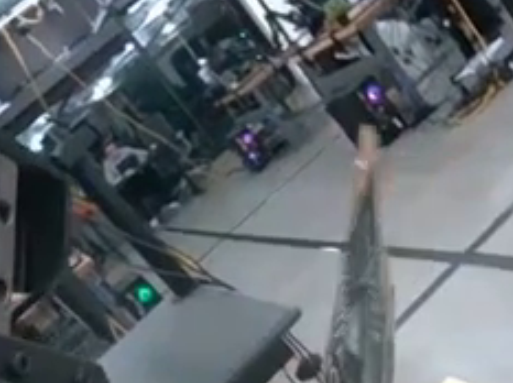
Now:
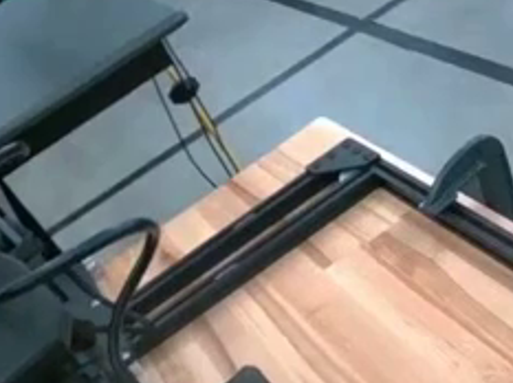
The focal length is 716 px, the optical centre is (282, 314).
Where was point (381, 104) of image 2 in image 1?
[503, 327]
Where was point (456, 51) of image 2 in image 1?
out of view
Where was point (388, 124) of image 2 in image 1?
out of view
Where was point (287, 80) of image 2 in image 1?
[404, 323]
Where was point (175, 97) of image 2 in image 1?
[301, 375]
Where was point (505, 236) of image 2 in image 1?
out of view
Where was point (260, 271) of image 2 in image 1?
out of view
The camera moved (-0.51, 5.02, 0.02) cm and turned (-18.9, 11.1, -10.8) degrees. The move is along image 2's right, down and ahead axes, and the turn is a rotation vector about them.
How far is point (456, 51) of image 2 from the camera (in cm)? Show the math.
Same point in image 1: out of view, so can't triangulate
Estimated depth ≈ 250.4 cm
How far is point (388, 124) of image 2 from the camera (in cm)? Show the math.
Same point in image 1: out of view, so can't triangulate
Estimated depth ≈ 237.1 cm
